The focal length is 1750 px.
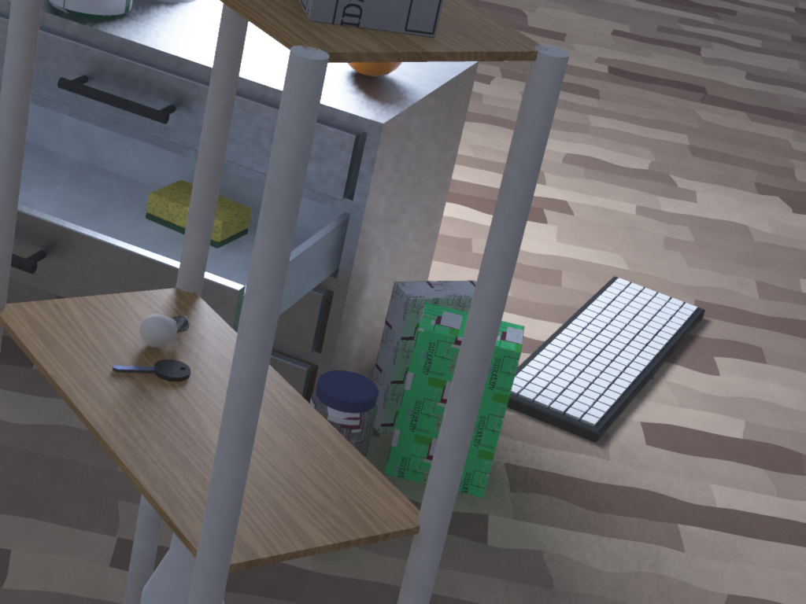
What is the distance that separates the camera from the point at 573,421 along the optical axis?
192.6cm

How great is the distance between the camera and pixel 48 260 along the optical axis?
156.0cm

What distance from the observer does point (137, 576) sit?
1430mm

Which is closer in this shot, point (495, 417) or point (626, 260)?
point (495, 417)

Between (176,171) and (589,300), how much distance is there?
0.648 m

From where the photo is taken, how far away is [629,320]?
219.5 centimetres

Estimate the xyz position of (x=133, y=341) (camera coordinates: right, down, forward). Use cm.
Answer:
(-19.0, 2.8, 123.2)

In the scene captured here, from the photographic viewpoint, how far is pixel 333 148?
166.6 centimetres

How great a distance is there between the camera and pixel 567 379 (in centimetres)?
201.0

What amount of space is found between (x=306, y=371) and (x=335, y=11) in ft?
2.854

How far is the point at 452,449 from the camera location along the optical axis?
106.3 centimetres

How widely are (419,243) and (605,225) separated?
66.6 centimetres

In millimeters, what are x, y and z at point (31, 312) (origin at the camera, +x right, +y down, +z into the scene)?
(-263, 8, 1240)

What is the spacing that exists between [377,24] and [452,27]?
2.20 inches

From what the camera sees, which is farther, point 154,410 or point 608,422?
point 608,422

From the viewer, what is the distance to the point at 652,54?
3.402 meters

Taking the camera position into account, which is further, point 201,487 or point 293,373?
point 293,373
